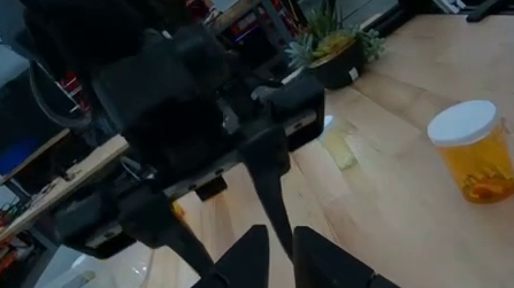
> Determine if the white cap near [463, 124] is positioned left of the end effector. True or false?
False
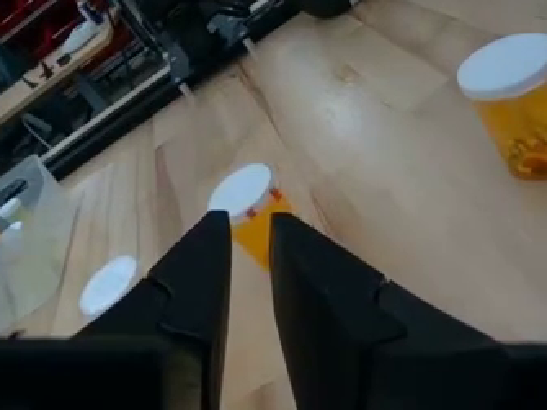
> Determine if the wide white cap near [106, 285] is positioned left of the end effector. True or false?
True
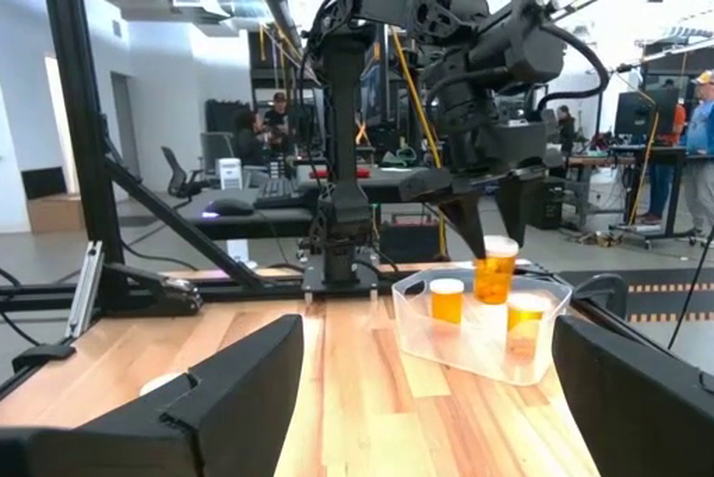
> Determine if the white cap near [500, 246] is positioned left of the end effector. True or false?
False
